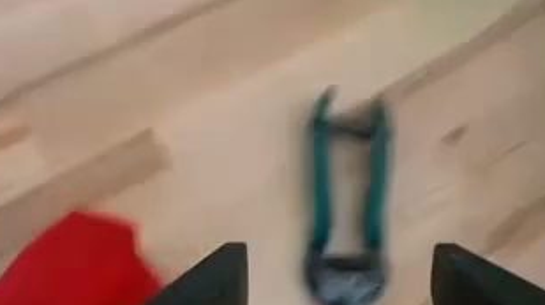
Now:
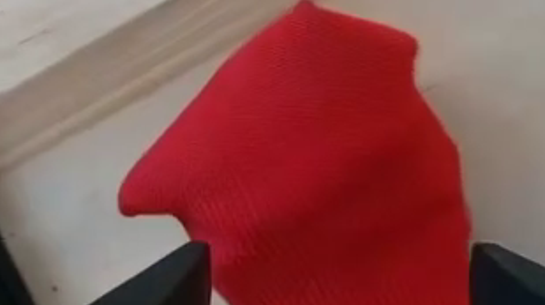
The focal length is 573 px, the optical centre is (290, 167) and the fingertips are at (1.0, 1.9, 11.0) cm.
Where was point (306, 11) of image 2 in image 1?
[75, 217]
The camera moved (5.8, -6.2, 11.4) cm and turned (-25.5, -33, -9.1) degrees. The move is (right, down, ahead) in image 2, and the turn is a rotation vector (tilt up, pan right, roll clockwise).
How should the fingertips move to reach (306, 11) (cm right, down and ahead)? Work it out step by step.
Match in image 1: (75, 217)
Lens distortion: small
Without the rotation = (75, 217) rotated by (25.5, 33, 9.1) degrees = (434, -59)
Shift in x = 434 − 306 = 128 px
Pixels from centre = 434 − 290 = 144 px
Depth = (focal length × move right − pixels from centre × move ahead) ÷ shift = (573 × 5.8 − 144 × 11.4) ÷ 128 = (3323.4 − 1641.6) ÷ 128 = 1681.8 ÷ 128 = 13.1 cm
Right of the camera = (x − centre x) × depth ÷ focal length = (306 − 290) × 13.1 ÷ 573 = 0.4 cm
Down from the camera = (y − centre y) × depth ÷ focal length = (11 − 167) × 13.1 ÷ 573 = -3.6 cm
Offset = (right, down, depth) − fingertips = (0.4, -3.6, 13.1) − (1.0, 1.9, 11.0) = (-0.6, -5.5, 2.1) cm
Would the fingertips close on that exact spot? no
